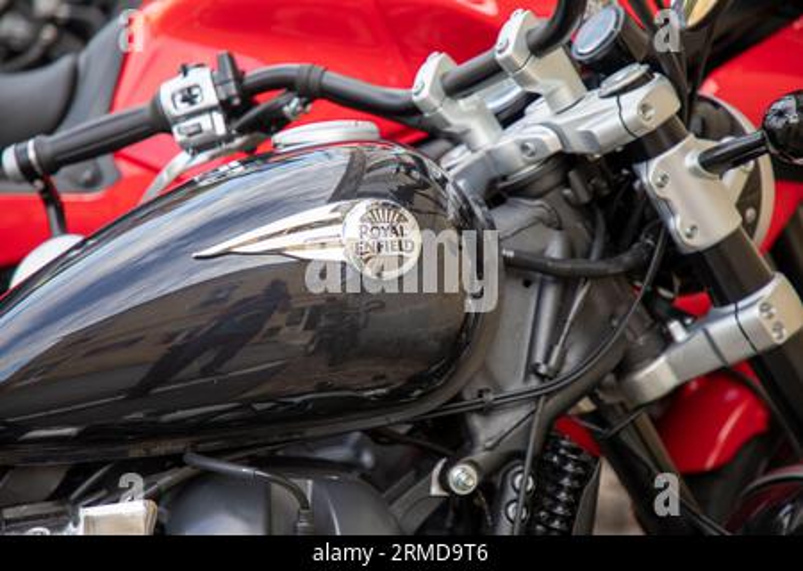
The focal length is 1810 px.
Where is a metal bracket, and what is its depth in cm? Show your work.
Position in the image: (568, 132)
Opposite edges: (450, 172), (677, 97)
Size in pixels = sqrt((677 - 450)**2 + (172 - 97)**2) = 239 px
Physical size ~ 23.1 cm
Distance from the camera = focal length * physical size / size in pixels = 1810 * 23.1 / 239 = 174.9 cm
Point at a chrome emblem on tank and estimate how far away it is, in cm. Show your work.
Position in the image: (338, 238)
Opposite edges: (193, 256), (420, 236)
Size in pixels = sqrt((420 - 193)**2 + (256 - 236)**2) = 228 px
Physical size ~ 20.8 cm
Distance from the camera = focal length * physical size / size in pixels = 1810 * 20.8 / 228 = 165.1 cm
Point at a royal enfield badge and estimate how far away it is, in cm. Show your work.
Position in the image: (380, 239)
Opposite edges: (354, 207), (407, 270)
Size in pixels = sqrt((407 - 354)**2 + (270 - 207)**2) = 82 px
Physical size ~ 7.6 cm
Distance from the camera = focal length * physical size / size in pixels = 1810 * 7.6 / 82 = 167.8 cm
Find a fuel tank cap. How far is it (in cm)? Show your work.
Position in the image: (325, 134)
Opposite edges: (273, 140), (377, 129)
Size in pixels = sqrt((377 - 273)**2 + (140 - 129)**2) = 105 px
Physical size ~ 10.4 cm
Distance from the camera = focal length * physical size / size in pixels = 1810 * 10.4 / 105 = 179.3 cm
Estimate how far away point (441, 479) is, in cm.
180.1
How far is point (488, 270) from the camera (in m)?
1.740
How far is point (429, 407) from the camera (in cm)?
175.5
